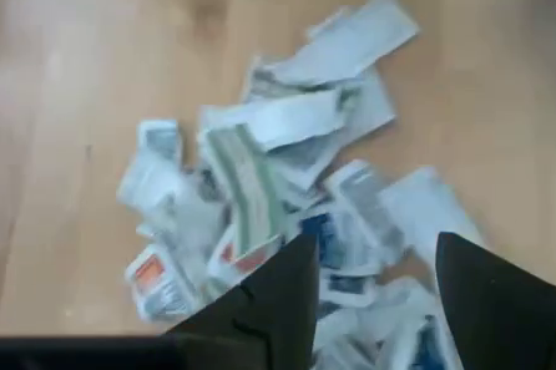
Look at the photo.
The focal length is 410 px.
Prompt: Estimate the distance from the camera to the white packet at column 373, row 31.
Response: 24.5 centimetres

